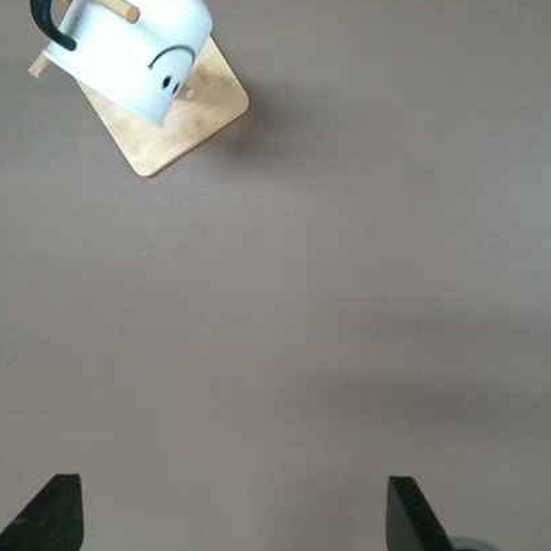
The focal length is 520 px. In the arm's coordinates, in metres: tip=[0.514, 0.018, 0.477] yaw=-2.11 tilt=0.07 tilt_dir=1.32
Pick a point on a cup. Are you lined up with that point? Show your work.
Cup: at (127, 42)
Going straight down, the gripper lands at: (286, 315)
Offset right in the image ≈ -0.083 m
Offset up in the image ≈ 0.211 m
Image right, in the arm's axes = (cos(yaw), sin(yaw)) = (cos(-2.11), sin(-2.11)) = (-0.513, -0.858)
Image up, in the arm's axes = (-sin(yaw), cos(yaw)) = (0.858, -0.513)
Move = offset right · image right + offset up · image up = -0.083 · (-0.513, -0.858) + 0.211 · (0.858, -0.513) = (0.224, -0.037) m
New position = tip + move = (0.514, 0.018) + (0.224, -0.037) = (0.738, -0.019) m
Distance to move = √(0.224² + (-0.037)²) = 0.227 m
Lined up (within 0.02 m)? 0.227 ≥ 0.02, so no
